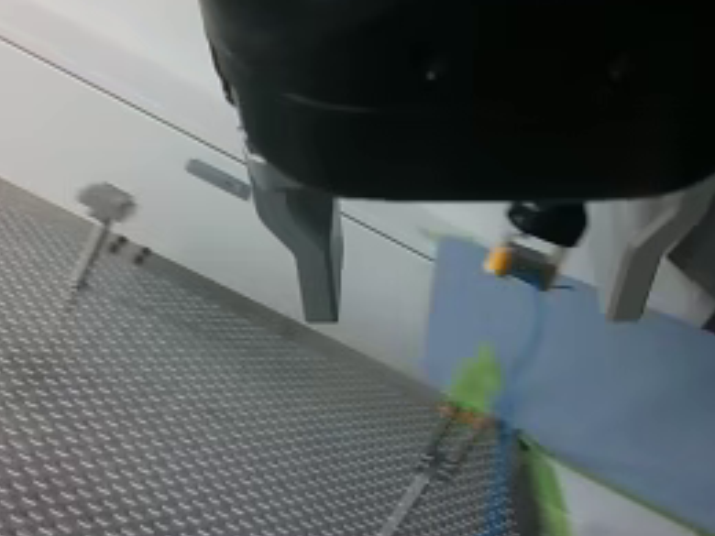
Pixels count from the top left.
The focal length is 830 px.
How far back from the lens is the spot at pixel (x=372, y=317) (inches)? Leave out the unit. 60.5
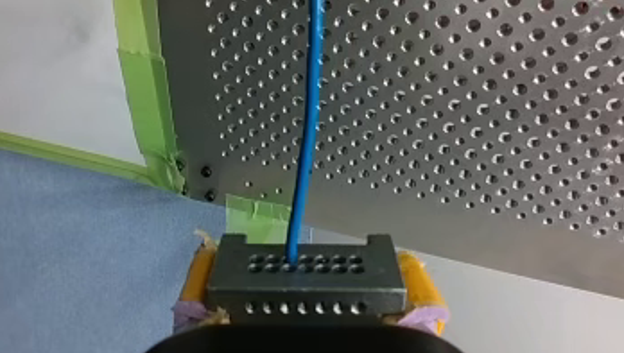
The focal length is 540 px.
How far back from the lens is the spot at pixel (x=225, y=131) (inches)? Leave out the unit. 18.9
